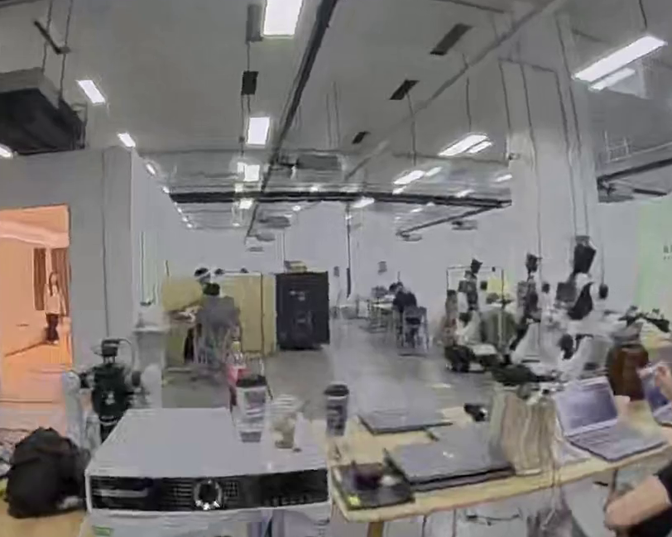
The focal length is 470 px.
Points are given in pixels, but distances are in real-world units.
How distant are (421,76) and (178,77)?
439.7cm

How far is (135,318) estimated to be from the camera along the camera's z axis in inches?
221.14

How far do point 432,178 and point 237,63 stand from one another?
396.8 centimetres

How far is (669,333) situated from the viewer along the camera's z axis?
3069mm

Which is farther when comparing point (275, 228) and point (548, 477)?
point (275, 228)

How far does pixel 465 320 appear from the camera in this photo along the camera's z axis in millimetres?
6493

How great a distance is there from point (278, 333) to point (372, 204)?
277.2cm

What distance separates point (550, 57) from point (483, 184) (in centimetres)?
270.2

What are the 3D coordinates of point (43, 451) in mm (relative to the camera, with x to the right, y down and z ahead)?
(-695, 437, 919)

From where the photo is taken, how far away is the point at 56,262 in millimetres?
5548

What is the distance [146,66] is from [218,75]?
49.82 inches

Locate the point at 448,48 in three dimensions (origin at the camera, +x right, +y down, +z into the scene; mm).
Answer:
(1998, -3744, 7449)

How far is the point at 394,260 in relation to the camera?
8257 millimetres

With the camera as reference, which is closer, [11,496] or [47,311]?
[11,496]

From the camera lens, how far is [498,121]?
707.7cm

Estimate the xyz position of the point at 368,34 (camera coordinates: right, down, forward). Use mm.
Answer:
(615, -3710, 6953)

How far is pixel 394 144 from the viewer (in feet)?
28.978

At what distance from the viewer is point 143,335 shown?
5.535 meters

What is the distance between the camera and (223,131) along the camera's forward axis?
819.6 cm

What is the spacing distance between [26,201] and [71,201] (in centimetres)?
62.5

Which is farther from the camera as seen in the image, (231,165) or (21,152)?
(231,165)

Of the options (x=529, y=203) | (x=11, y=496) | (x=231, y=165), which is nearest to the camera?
(x=11, y=496)

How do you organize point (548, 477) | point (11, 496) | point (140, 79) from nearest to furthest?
point (11, 496) < point (548, 477) < point (140, 79)
